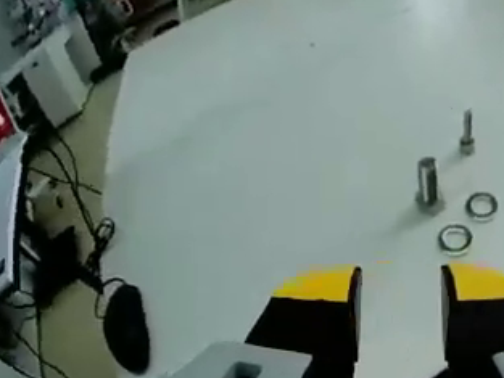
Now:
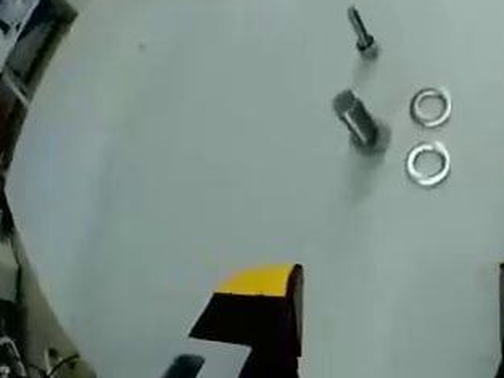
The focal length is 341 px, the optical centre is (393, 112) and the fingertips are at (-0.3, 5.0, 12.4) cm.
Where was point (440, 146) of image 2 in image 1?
[471, 233]
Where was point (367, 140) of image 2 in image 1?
[427, 201]
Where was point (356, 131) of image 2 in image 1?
[424, 189]
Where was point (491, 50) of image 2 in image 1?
out of view
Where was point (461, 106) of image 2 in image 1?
[503, 217]
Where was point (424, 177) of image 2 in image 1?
[449, 247]
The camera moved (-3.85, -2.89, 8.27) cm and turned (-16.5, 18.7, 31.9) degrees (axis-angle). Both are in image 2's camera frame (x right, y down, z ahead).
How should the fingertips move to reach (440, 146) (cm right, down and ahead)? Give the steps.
In image 1: (471, 233)
Lens distortion: too large to triangulate
Depth by eye ~ 27.3 cm
Right of the camera = (x - centre x) * depth / focal length = (440 - 393) * 27.3 / 341 = 3.8 cm
Down from the camera = (y - centre y) * depth / focal length = (146 - 112) * 27.3 / 341 = 2.7 cm
Offset = (right, down, depth) - fingertips = (3.8, 2.7, 27.3) - (-0.3, 5.0, 12.4) = (4.1, -2.3, 14.9) cm
Between the fingers? no
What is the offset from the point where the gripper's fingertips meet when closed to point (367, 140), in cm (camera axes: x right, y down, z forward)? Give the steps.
In image 1: (427, 201)
Lens distortion: small
With the camera's turn undone = (427, 201) rotated by (16.5, -18.7, -31.9) degrees = (335, 105)
Parallax in y = 105 - 140 = -35 px
Pixels from centre = 105 - 112 = -7 px
Depth = (focal length * move down - pixels from centre * move ahead) / parallax = (341 * (-2.89) - (-7) * 8.27) / (-35) = (-985.49 - (-57.89)) / (-35) = -927.6 / (-35) = 26.5 cm
Right of the camera = (x - centre x) * depth / focal length = (367 - 393) * 26.5 / 341 = -2.0 cm
Down from the camera = (y - centre y) * depth / focal length = (140 - 112) * 26.5 / 341 = 2.2 cm
Offset = (right, down, depth) - fingertips = (-2.0, 2.2, 26.5) - (-0.3, 5.0, 12.4) = (-1.7, -2.8, 14.1) cm
Between the fingers? no
